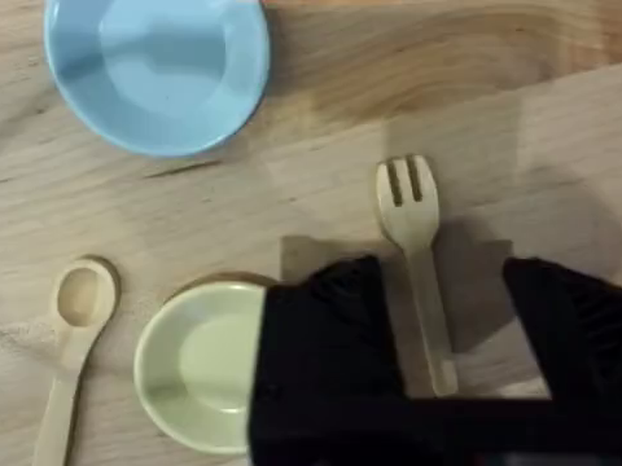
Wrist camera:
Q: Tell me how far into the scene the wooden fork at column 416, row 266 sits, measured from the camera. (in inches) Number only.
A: 8.1
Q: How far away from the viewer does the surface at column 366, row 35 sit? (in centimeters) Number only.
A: 18.8
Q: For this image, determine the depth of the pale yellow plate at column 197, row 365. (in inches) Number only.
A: 8.2
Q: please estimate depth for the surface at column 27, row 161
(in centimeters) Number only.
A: 19.2
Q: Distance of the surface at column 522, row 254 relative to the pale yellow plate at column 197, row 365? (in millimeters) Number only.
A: 154
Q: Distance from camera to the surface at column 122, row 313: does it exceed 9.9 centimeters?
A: yes
